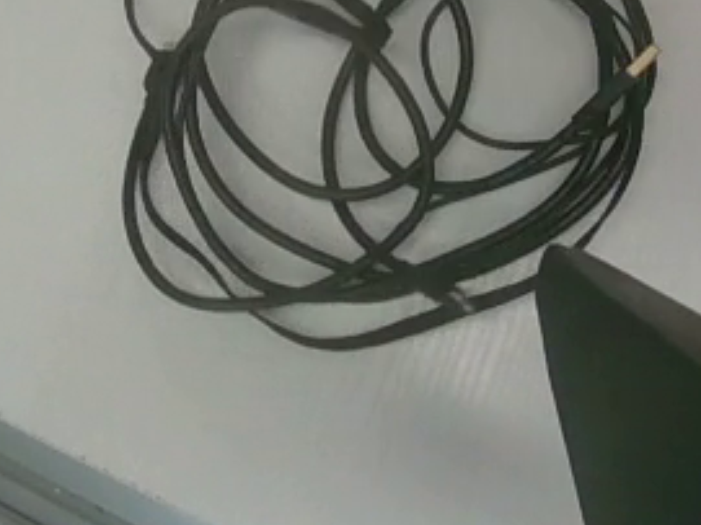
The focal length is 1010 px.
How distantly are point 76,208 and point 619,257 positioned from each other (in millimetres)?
230

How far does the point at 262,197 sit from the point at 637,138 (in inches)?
5.96

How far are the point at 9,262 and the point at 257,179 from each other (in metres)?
0.12

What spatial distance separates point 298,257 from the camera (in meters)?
0.42

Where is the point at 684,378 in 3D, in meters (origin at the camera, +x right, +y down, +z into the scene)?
(0.033, 0.011, 0.104)

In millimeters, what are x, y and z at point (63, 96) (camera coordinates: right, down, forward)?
(-132, -77, 450)

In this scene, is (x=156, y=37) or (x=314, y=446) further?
(x=156, y=37)

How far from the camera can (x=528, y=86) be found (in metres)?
0.41

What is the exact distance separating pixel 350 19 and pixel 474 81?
60 millimetres

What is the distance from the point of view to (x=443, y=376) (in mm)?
406

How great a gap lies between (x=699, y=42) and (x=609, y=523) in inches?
12.57

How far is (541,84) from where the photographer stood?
1.347 ft

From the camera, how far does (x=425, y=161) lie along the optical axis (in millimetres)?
402

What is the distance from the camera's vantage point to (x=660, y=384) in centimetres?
11.0

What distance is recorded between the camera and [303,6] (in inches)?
16.46

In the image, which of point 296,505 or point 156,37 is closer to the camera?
point 296,505

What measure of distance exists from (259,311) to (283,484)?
0.228 feet

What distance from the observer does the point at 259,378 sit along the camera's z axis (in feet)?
1.38

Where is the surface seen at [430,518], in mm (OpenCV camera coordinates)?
(30, 96, 402)

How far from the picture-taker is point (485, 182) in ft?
1.31
